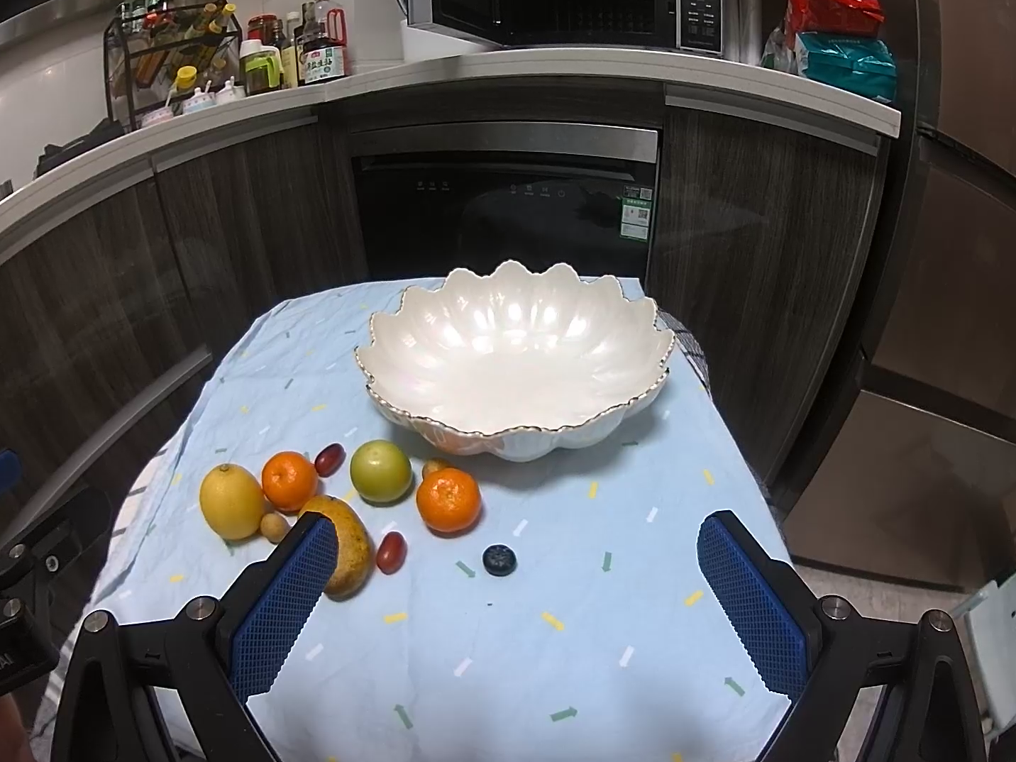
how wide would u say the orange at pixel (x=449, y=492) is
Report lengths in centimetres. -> approximately 4 centimetres
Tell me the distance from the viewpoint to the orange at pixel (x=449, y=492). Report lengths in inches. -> approximately 11 inches
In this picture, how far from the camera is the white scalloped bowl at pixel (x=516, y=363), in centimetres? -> approximately 45 centimetres
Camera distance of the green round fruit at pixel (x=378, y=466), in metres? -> approximately 0.30 metres
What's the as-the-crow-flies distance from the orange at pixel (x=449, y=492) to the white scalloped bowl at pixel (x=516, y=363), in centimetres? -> approximately 19 centimetres
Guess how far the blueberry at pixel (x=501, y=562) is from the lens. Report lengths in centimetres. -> approximately 26 centimetres
